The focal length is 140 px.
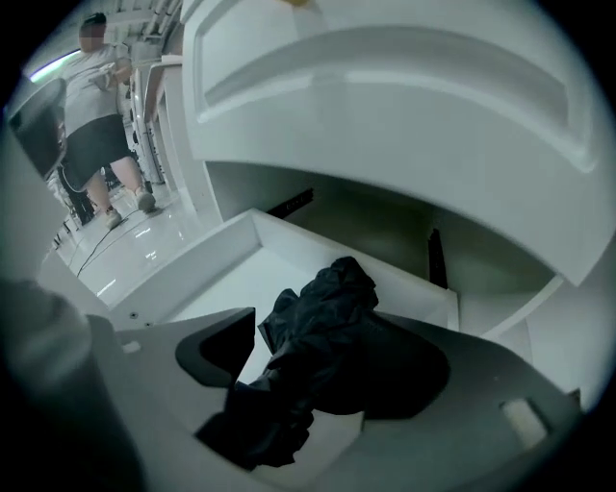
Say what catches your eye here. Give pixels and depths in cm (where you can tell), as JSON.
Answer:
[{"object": "folded black umbrella", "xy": [322, 294]}, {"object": "open drawer", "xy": [226, 258], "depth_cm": 25.8}]

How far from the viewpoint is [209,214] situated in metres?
0.637

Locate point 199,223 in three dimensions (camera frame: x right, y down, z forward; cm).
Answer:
(-51.4, -8.7, 58.8)

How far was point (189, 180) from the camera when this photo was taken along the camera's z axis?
54.7cm

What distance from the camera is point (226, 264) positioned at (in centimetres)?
26.0

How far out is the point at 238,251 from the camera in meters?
0.272

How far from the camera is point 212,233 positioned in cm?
22.5

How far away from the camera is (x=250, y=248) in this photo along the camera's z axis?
0.959ft

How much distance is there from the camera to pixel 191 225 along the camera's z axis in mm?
579

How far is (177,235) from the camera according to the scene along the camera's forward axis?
528 millimetres
